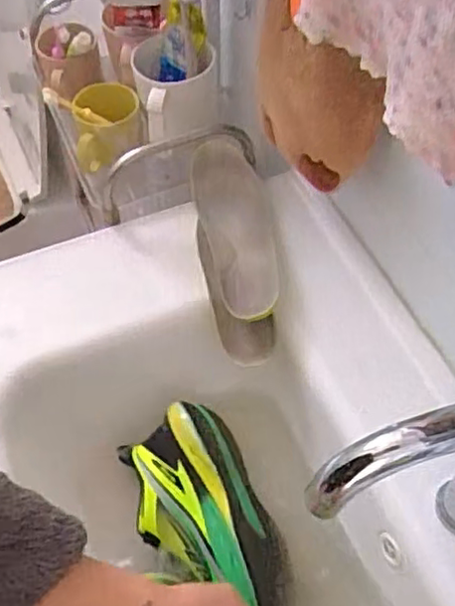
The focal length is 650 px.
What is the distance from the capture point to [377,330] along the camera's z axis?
64.4 cm

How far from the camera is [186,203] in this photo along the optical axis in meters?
0.692

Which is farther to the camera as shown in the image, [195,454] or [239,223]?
[239,223]

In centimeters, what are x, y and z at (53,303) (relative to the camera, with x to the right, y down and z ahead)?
(-17.2, 0.1, 64.0)

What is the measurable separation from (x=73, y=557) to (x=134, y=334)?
10.70 inches

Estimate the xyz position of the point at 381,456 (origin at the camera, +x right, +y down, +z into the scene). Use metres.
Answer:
(0.078, 0.078, 0.328)

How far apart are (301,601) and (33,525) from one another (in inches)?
12.11

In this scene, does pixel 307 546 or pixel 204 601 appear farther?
pixel 307 546

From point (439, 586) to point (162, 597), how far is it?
0.241m

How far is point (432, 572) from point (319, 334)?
0.238 m

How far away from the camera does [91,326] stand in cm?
62.7

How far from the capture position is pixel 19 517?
14.25 inches

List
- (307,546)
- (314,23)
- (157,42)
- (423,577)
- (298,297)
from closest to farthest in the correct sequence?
(314,23) → (423,577) → (307,546) → (298,297) → (157,42)

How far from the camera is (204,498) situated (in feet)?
1.841

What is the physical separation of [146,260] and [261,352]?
15.5 centimetres

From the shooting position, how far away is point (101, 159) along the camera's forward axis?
76.7 centimetres

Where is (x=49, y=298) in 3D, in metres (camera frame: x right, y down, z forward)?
(-0.176, -0.004, 0.643)

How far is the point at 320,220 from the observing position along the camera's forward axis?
659 mm

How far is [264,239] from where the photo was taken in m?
0.663

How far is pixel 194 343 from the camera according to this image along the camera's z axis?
623 millimetres

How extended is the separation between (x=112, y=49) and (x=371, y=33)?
0.441 meters

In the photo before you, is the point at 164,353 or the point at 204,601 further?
the point at 164,353

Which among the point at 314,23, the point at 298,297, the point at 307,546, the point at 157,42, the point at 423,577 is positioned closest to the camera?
the point at 314,23
